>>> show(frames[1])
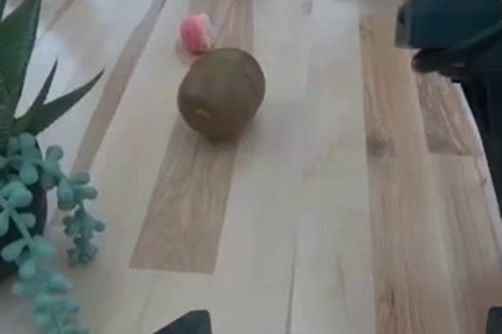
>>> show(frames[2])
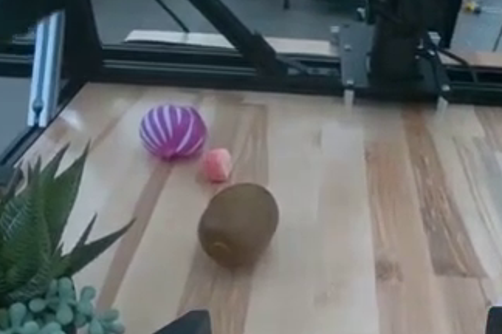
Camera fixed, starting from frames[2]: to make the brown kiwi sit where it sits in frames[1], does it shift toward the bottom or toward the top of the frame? Toward the top
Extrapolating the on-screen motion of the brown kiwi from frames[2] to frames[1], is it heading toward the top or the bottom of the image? The top
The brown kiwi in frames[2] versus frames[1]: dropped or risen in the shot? Dropped
